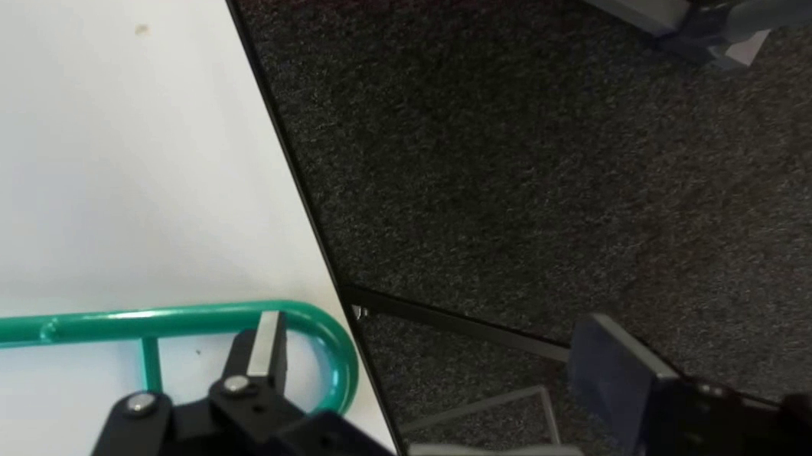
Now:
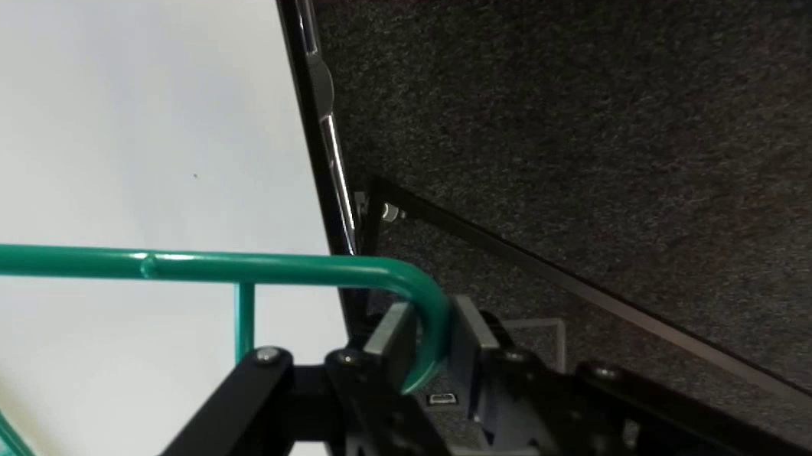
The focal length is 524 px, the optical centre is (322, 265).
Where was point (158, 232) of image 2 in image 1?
hidden
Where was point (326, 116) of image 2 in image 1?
hidden
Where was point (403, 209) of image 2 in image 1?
[365, 306]
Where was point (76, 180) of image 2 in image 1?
[37, 386]
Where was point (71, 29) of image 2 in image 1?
[16, 202]
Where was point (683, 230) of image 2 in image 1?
[630, 275]
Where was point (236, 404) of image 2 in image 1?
on the gripper
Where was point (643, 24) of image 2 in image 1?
[544, 99]
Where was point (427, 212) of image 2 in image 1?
[386, 304]
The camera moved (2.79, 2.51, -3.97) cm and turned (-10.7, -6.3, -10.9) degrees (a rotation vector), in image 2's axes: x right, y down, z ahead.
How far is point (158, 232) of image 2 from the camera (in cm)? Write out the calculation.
In image 1: hidden, so can't triangulate
Estimated depth ≈ 21.9 cm
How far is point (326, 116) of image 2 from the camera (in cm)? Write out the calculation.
In image 1: hidden, so can't triangulate
Estimated depth ≈ 75.5 cm
